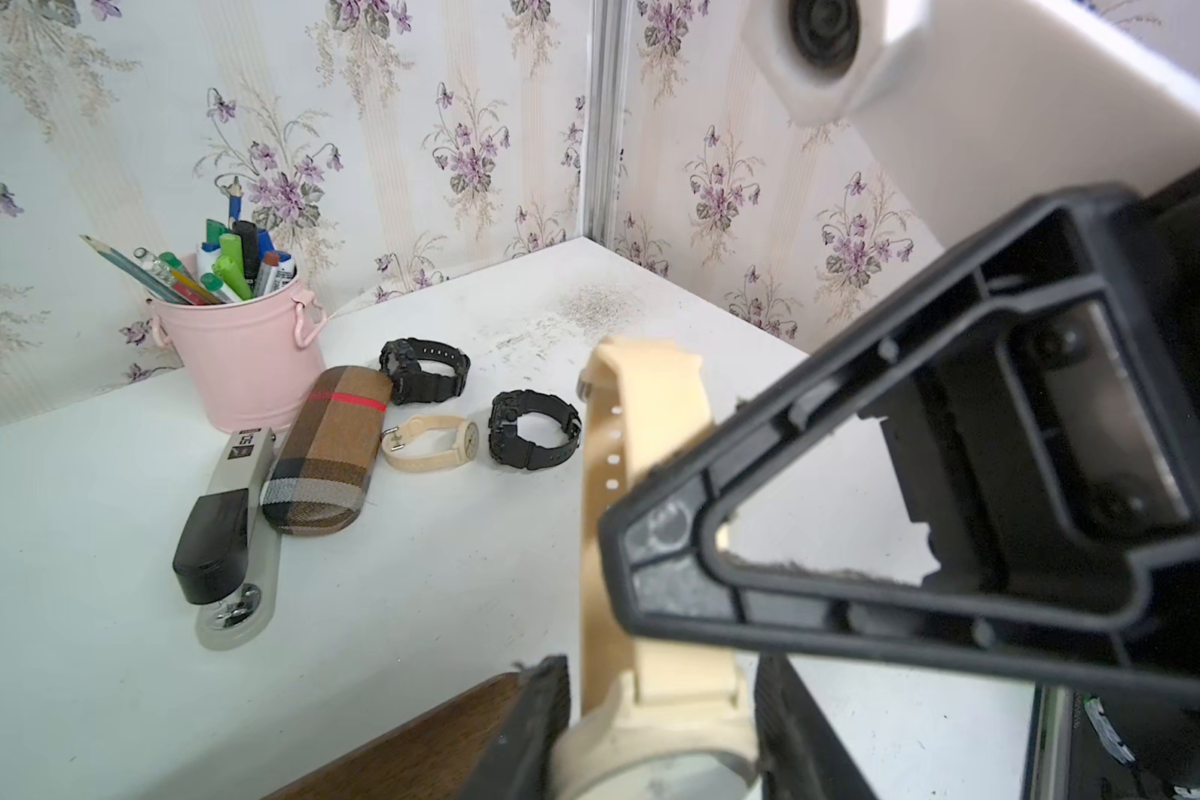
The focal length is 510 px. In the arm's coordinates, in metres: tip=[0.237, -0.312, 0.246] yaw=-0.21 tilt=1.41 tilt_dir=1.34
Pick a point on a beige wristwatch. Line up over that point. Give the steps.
Beige wristwatch: pixel (651, 765)
Where the gripper would land: (666, 677)
Error right in the picture ≈ -0.004 m
Error up in the picture ≈ -0.019 m
Picture right, in the arm's axes = (cos(yaw), sin(yaw)) = (cos(-0.21), sin(-0.21)) = (0.978, -0.208)
Picture up, in the arm's axes = (-sin(yaw), cos(yaw)) = (0.208, 0.978)
Move = error right · picture right + error up · picture up = -0.004 · (0.978, -0.208) + (-0.019) · (0.208, 0.978) = (-0.008, -0.018) m
New position = tip + move = (0.237, -0.312) + (-0.008, -0.018) = (0.229, -0.330) m
Distance to move = √((-0.008)² + (-0.018)²) = 0.01970 m
Lined up before moving (within 0.02 m)? 0.01970 < 0.02, so yes
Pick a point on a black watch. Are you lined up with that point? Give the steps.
Black watch: pixel (516, 451)
Where the gripper would land: (666, 677)
Error right in the picture ≈ -0.096 m
Error up in the picture ≈ 0.263 m
Picture right, in the arm's axes = (cos(yaw), sin(yaw)) = (cos(-0.21), sin(-0.21)) = (0.978, -0.208)
Picture up, in the arm's axes = (-sin(yaw), cos(yaw)) = (0.208, 0.978)
Move = error right · picture right + error up · picture up = -0.096 · (0.978, -0.208) + 0.263 · (0.208, 0.978) = (-0.039, 0.277) m
New position = tip + move = (0.237, -0.312) + (-0.039, 0.277) = (0.198, -0.035) m
Distance to move = √((-0.039)² + 0.277²) = 0.280 m
Lined up (within 0.02 m)? 0.280 ≥ 0.02, so no
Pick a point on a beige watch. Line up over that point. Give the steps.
Beige watch: pixel (450, 458)
Where the gripper would land: (666, 677)
Error right in the picture ≈ -0.148 m
Error up in the picture ≈ 0.258 m
Picture right, in the arm's axes = (cos(yaw), sin(yaw)) = (cos(-0.21), sin(-0.21)) = (0.978, -0.208)
Picture up, in the arm's axes = (-sin(yaw), cos(yaw)) = (0.208, 0.978)
Move = error right · picture right + error up · picture up = -0.148 · (0.978, -0.208) + 0.258 · (0.208, 0.978) = (-0.091, 0.283) m
New position = tip + move = (0.237, -0.312) + (-0.091, 0.283) = (0.146, -0.029) m
Distance to move = √((-0.091)² + 0.283²) = 0.297 m
Lined up before moving (within 0.02 m)? 0.297 ≥ 0.02, so no
